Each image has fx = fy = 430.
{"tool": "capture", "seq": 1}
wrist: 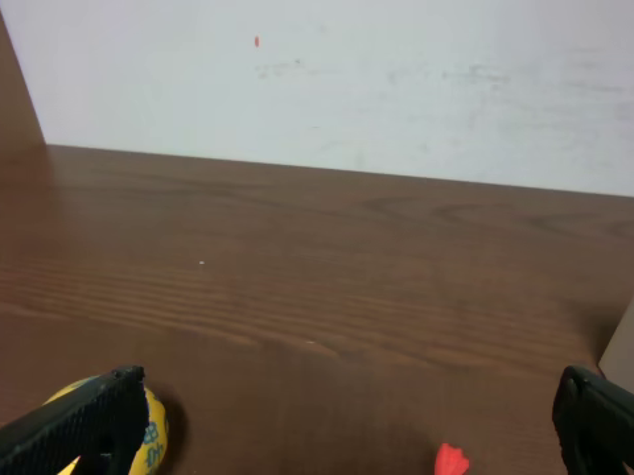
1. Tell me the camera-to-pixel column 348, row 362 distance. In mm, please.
I'd say 314 millimetres.
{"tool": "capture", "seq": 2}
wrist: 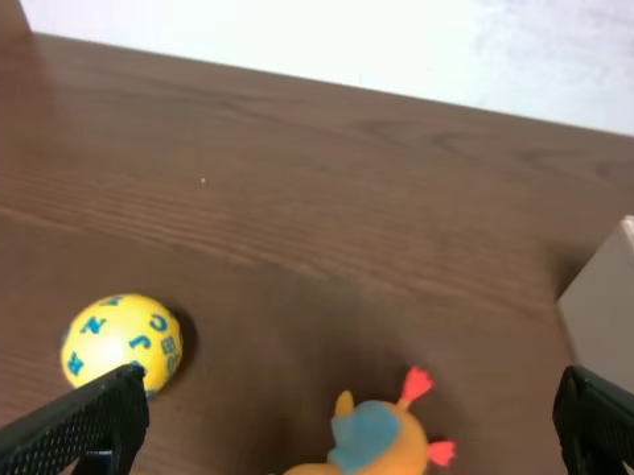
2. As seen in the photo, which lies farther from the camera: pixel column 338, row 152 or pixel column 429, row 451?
The farther one is pixel column 338, row 152.
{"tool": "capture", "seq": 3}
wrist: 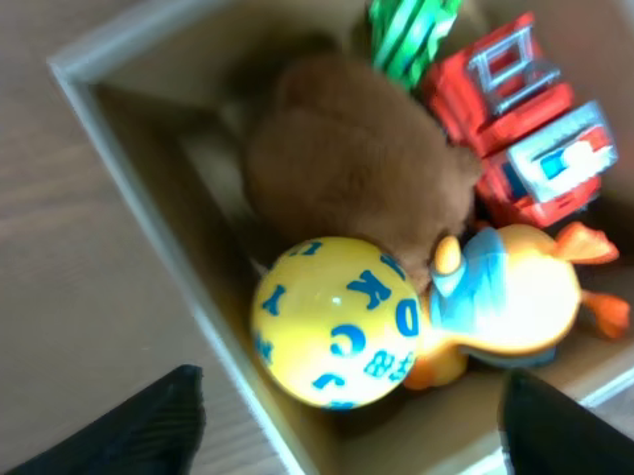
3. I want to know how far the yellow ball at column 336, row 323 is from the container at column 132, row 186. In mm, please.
The distance is about 79 millimetres.
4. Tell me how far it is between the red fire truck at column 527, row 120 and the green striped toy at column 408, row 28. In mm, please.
My estimate is 67 millimetres.
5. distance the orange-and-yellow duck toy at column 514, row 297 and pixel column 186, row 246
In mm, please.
approx 121 millimetres
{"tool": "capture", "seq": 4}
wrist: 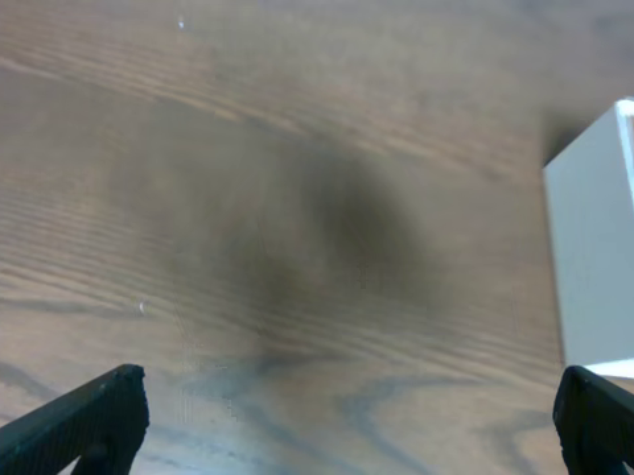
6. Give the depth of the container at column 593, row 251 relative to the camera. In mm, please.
299 millimetres.
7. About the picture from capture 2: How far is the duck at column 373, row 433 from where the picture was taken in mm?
Depth: 223 millimetres.
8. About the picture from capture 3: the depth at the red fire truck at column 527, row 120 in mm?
Approximately 167 millimetres.
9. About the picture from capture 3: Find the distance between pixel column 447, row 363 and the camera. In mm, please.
190 millimetres from the camera.
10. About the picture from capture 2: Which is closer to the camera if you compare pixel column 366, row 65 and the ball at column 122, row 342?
The closer one is the ball at column 122, row 342.
